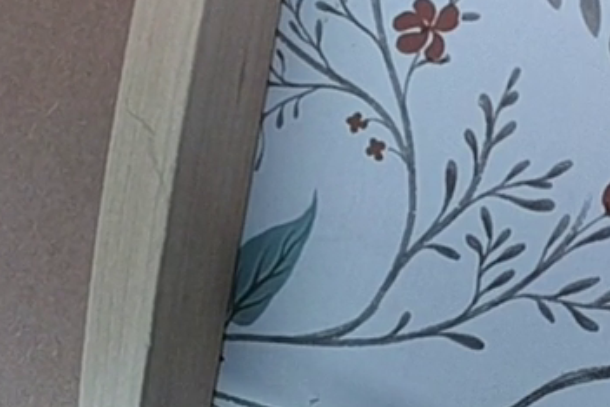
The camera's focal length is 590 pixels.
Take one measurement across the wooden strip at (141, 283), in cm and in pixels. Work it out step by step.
True span ~ 2.9 cm
Edges: (92, 275), (226, 298)
Span in the image = sqrt((226 - 92)**2 + (298 - 275)**2) = 136 px
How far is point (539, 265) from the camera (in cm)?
9.3
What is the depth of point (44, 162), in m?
0.146
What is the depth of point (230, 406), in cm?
13.2
